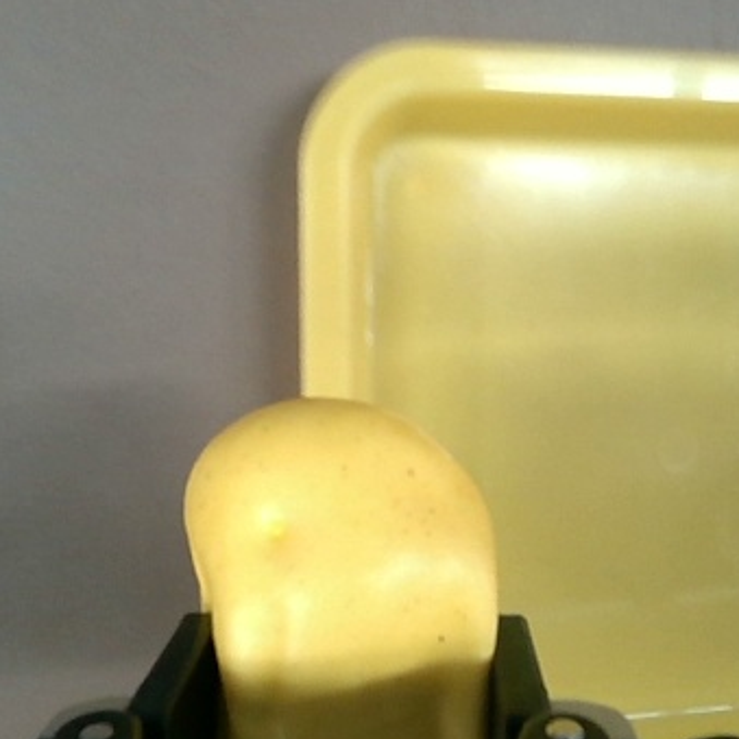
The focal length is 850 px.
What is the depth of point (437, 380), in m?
0.30
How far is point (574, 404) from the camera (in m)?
0.31
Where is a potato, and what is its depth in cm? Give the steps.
Location: (341, 535)
Endpoints: (216, 644), (493, 644)
Size in pixels = 493 − 216 = 277 px
Physical size ≈ 4.4 cm
Distance from the camera = focal length × physical size ÷ size in pixels = 850 × 4.4 ÷ 277 = 13.5 cm
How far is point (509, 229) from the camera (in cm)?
29.2
